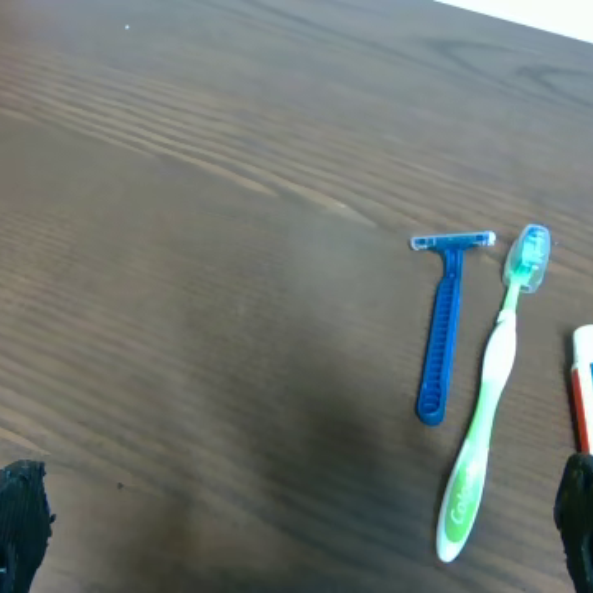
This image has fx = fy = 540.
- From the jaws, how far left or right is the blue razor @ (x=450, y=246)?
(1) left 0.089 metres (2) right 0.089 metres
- (2) right 0.089 metres
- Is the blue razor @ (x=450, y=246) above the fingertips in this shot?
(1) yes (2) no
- (1) yes
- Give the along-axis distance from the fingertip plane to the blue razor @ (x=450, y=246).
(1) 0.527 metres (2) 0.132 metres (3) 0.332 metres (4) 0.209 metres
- (4) 0.209 metres
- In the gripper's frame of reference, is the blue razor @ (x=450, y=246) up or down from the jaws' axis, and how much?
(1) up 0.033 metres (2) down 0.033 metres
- (2) down 0.033 metres
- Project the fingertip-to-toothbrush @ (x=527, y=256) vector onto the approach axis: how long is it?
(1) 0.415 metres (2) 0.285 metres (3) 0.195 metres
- (3) 0.195 metres
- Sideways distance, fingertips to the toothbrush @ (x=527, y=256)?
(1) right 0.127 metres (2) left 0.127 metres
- (1) right 0.127 metres
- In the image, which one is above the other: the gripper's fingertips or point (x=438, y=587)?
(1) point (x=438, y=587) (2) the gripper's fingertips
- (2) the gripper's fingertips
